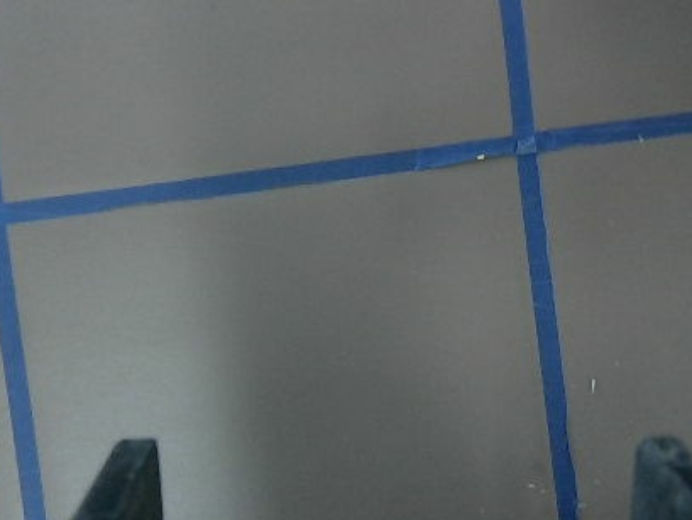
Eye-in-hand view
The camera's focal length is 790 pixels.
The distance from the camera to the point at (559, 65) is 35.8 centimetres.
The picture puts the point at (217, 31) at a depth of 35.6 centimetres.
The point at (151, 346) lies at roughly 35.7 centimetres from the camera.
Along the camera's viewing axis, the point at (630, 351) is 35.8 centimetres out.
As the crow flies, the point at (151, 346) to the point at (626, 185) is 22.7 centimetres.
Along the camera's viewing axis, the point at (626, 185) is 35.9 centimetres out.
